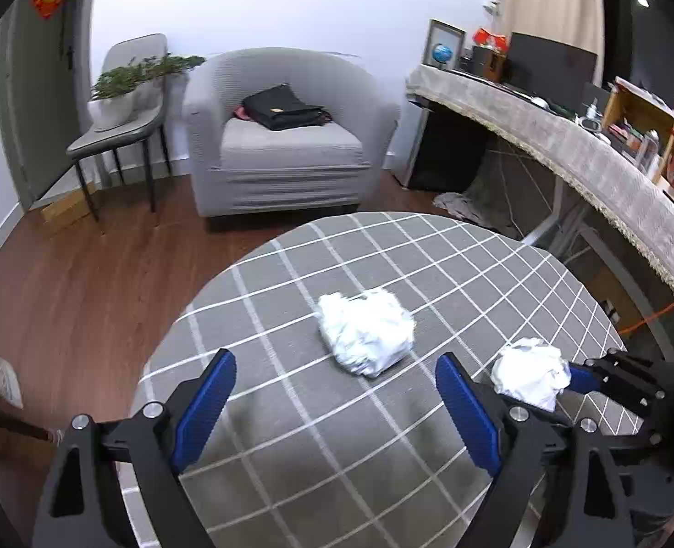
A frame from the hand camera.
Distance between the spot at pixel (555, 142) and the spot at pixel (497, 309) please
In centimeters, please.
81.3cm or so.
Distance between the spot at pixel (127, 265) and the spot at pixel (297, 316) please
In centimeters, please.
99.6cm or so.
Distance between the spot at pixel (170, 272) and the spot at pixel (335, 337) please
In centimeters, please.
89.7cm or so.
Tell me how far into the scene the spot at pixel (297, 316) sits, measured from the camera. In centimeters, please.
Estimated at 18.5cm.
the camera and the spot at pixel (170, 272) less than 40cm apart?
no
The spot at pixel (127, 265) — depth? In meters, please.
I'd estimate 0.834m.
